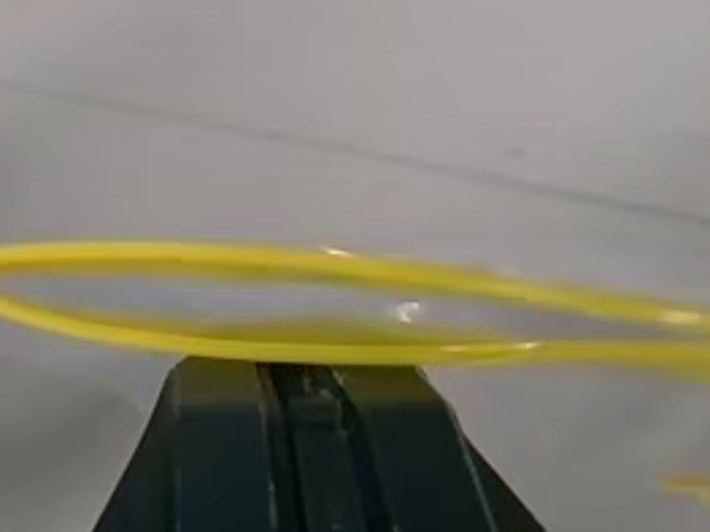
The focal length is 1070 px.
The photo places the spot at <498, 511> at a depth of 0.070 m.
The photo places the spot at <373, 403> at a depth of 0.074 m.
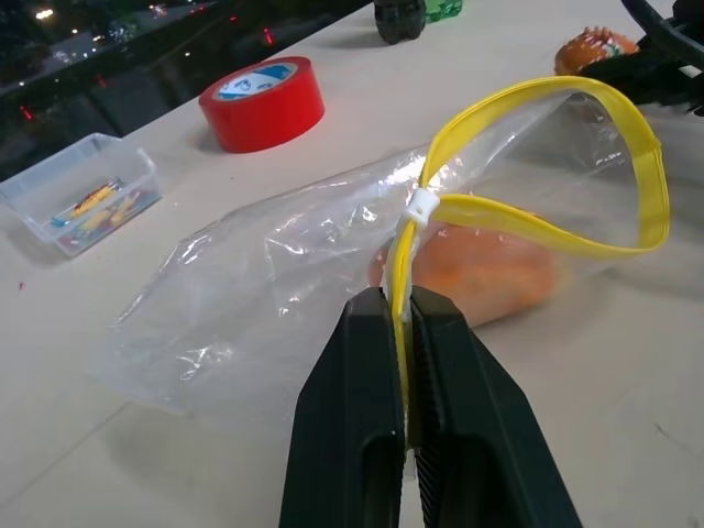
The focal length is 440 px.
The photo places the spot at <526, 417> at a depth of 0.062 m.
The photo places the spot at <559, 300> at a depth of 0.174 m.
